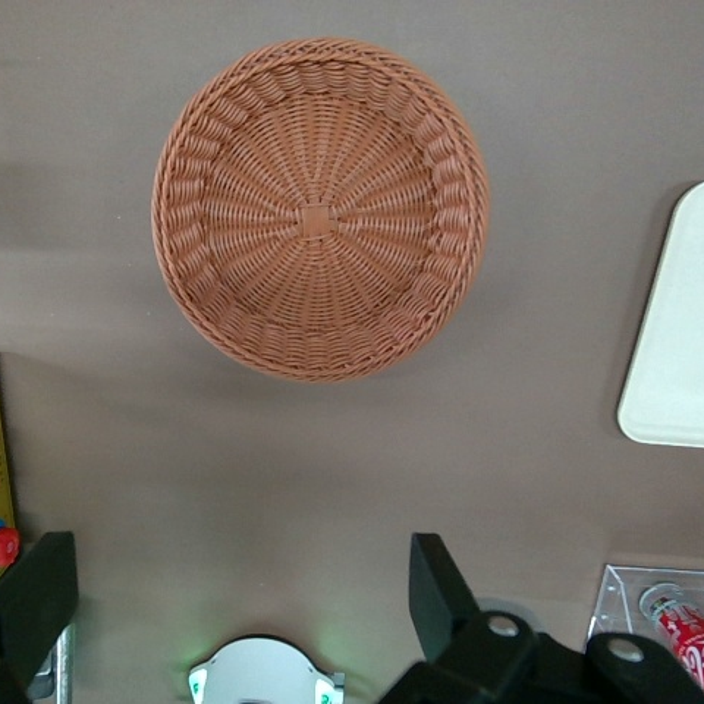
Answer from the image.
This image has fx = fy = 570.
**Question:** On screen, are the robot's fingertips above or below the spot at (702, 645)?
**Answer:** In the photo, the robot's fingertips are above the spot at (702, 645).

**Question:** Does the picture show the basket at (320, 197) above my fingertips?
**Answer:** Yes.

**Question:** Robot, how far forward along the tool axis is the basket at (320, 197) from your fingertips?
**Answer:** About 0.393 meters, forward only.

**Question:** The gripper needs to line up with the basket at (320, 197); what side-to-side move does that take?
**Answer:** Roughly 0.043 meters right.

